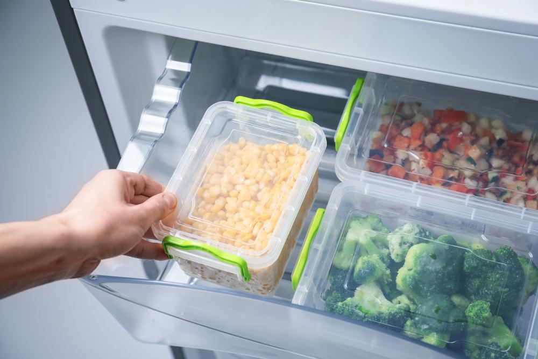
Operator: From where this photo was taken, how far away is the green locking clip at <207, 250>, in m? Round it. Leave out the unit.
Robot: 0.76
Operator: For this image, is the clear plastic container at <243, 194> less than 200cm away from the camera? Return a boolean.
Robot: True
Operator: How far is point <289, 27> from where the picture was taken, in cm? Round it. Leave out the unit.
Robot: 78
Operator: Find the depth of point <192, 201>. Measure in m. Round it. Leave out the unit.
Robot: 0.83
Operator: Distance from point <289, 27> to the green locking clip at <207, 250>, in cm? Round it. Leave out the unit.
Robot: 22
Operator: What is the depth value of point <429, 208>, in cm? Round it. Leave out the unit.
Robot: 85
